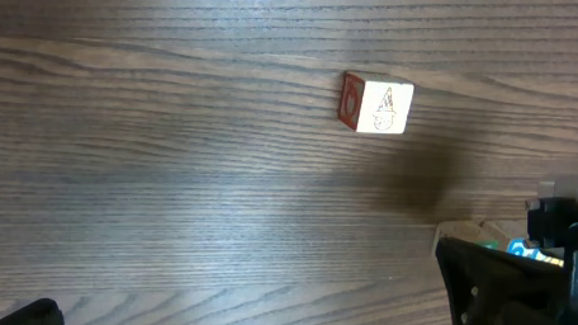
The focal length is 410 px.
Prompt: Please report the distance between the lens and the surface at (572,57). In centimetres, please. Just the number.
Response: 29.3

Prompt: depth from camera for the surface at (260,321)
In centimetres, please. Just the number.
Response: 31.0

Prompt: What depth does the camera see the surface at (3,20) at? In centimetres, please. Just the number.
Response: 19.7

